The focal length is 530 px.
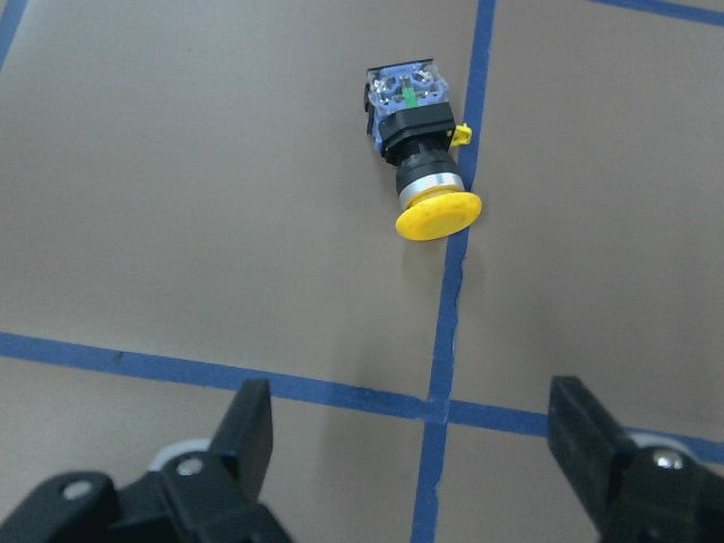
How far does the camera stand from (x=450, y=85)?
27.0 cm

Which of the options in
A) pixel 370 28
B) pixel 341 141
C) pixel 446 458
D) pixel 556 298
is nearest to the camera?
pixel 446 458

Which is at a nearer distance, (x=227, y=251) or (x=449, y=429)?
(x=449, y=429)

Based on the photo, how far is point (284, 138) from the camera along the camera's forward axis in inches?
10.18

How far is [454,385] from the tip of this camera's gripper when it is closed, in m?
0.070

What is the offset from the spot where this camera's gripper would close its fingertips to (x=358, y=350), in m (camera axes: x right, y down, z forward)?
(-0.017, -0.004, 0.069)

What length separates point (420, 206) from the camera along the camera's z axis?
22.7 centimetres

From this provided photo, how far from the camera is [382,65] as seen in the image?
10.75 inches

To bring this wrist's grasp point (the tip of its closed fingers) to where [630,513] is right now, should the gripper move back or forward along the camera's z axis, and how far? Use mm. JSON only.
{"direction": "back", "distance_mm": 78}

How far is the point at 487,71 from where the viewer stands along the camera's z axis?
0.274 m

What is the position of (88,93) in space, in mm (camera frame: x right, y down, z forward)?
(-141, -88, 263)

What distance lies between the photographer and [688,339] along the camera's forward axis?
0.765ft

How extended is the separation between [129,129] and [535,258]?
0.204m

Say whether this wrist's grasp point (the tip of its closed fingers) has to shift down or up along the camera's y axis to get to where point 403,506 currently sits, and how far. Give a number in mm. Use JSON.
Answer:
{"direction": "down", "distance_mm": 55}

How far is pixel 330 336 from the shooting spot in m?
0.229

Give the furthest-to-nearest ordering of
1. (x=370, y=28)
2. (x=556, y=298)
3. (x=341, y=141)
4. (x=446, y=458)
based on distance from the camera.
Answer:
(x=370, y=28), (x=341, y=141), (x=556, y=298), (x=446, y=458)

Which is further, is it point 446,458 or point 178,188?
point 178,188

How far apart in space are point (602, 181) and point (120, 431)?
0.799ft

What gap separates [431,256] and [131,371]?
0.139 meters

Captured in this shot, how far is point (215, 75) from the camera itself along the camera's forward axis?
269mm

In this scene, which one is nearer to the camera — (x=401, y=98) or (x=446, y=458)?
(x=446, y=458)

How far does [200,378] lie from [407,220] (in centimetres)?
11.1

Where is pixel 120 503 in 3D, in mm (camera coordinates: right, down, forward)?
(-48, 45, 101)

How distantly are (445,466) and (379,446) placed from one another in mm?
28

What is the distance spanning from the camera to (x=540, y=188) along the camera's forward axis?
0.833 feet

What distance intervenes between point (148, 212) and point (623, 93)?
243mm

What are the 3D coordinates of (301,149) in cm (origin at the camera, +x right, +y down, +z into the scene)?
(-3.4, -5.8, 25.7)
